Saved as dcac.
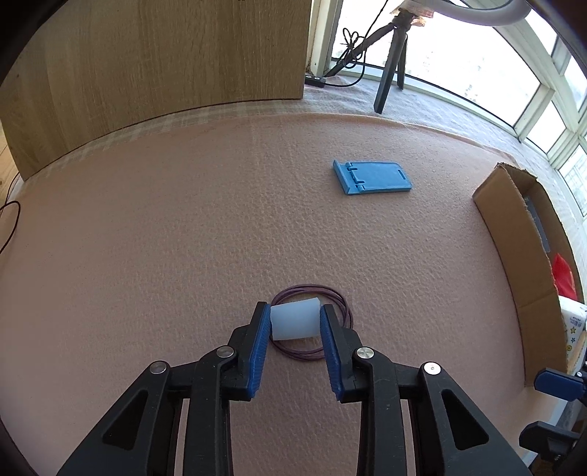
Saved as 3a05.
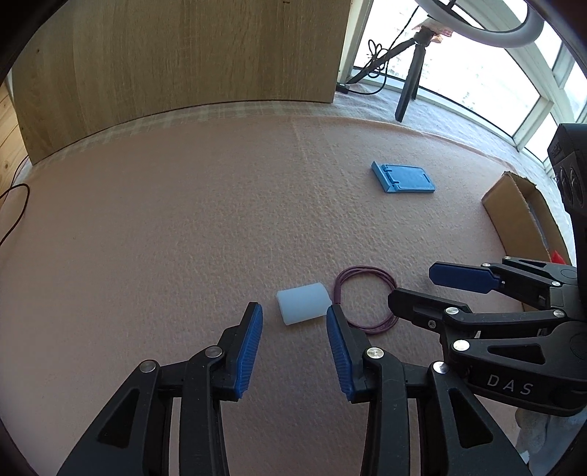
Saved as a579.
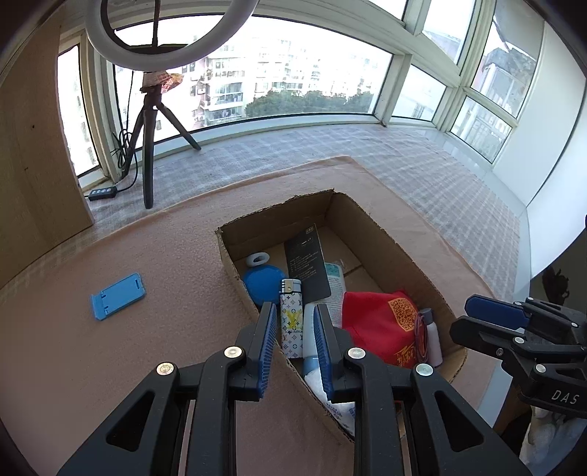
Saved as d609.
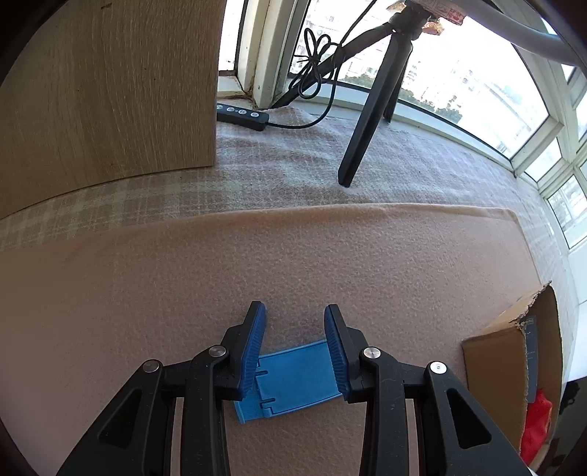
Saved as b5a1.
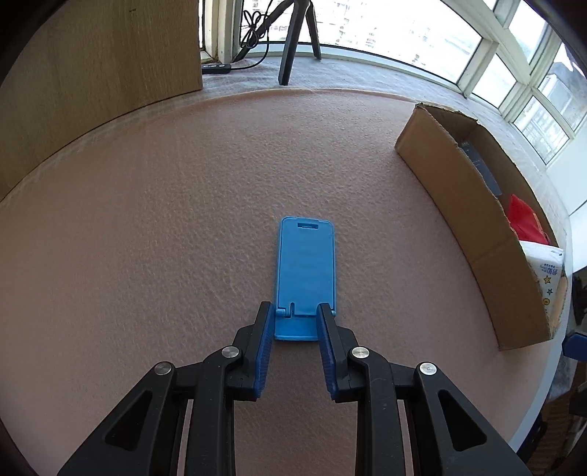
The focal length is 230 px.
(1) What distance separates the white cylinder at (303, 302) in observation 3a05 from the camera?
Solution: 131 millimetres
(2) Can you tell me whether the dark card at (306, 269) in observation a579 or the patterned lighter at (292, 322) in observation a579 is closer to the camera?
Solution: the patterned lighter
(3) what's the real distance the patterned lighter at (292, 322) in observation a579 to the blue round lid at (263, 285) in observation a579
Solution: 48 millimetres
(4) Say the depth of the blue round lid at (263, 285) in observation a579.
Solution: 227 millimetres
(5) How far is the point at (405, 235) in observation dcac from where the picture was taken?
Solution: 172 millimetres
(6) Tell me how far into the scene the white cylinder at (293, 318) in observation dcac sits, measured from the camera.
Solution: 125 millimetres
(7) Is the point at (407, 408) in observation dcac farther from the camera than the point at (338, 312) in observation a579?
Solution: no
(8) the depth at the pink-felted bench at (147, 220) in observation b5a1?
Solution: 138 millimetres
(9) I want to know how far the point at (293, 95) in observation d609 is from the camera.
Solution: 210 millimetres
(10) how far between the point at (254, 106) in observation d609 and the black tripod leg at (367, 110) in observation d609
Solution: 137 millimetres
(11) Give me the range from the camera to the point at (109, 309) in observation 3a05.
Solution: 115 millimetres
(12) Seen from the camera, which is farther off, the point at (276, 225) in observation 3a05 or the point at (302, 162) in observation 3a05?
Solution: the point at (302, 162) in observation 3a05
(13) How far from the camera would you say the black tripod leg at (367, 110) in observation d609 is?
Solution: 156 millimetres
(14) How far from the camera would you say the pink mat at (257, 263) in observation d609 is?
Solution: 138 millimetres
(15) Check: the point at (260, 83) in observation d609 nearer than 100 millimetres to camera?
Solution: no
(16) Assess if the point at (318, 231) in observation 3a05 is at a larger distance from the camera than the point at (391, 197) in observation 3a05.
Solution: no
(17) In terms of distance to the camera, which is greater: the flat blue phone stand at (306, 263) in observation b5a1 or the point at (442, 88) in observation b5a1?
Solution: the point at (442, 88) in observation b5a1
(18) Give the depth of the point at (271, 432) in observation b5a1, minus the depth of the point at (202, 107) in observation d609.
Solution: -28 millimetres
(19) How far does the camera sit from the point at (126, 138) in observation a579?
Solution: 276 millimetres
